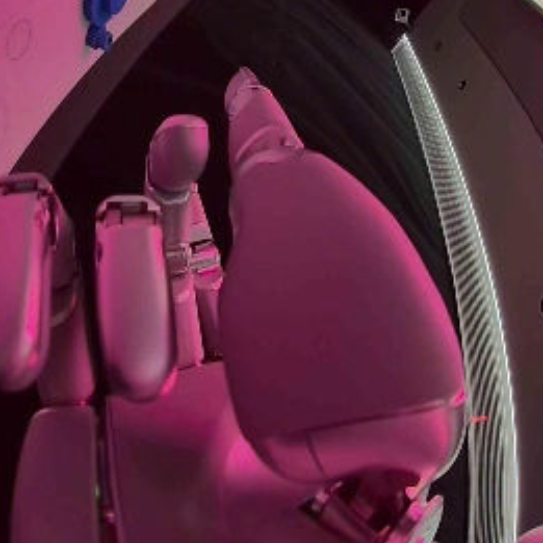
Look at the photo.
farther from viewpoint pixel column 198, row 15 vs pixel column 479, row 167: Pixel column 479, row 167.
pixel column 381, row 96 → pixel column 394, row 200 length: 0.80 m.
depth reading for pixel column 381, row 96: 1.67 m.
